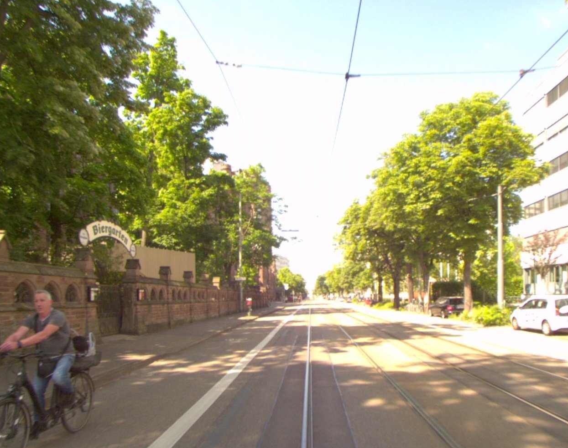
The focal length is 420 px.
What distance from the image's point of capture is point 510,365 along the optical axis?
8.90 meters

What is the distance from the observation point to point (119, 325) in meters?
15.6

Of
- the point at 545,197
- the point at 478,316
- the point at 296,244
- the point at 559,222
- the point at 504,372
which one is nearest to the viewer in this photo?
the point at 504,372

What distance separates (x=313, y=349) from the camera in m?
12.2

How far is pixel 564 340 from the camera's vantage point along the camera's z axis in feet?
42.6

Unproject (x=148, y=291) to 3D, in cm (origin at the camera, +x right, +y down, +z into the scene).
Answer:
(-549, 281, 1719)

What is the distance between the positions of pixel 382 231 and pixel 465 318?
17754 millimetres

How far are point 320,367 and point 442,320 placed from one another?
18.6 metres

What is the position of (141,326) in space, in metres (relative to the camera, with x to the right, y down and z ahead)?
(-5.41, 3.94, 15.83)

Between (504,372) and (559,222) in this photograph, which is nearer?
(504,372)

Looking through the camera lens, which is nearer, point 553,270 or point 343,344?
point 343,344

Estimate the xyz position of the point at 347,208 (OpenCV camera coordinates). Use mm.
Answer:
(6401, -1352, 41193)

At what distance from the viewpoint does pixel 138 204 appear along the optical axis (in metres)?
22.4

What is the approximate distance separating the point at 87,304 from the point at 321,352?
23.2 feet

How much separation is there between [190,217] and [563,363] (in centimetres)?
2656

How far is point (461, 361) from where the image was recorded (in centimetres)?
941

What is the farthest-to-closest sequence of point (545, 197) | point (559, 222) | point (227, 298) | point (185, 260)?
point (545, 197) > point (559, 222) > point (227, 298) > point (185, 260)

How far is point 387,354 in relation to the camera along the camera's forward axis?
35.2 ft

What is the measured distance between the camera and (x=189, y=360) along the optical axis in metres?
11.0

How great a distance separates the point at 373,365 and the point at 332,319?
17.5m

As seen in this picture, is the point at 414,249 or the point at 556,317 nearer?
the point at 556,317

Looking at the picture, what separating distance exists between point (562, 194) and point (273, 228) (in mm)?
29086

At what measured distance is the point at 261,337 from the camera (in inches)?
638
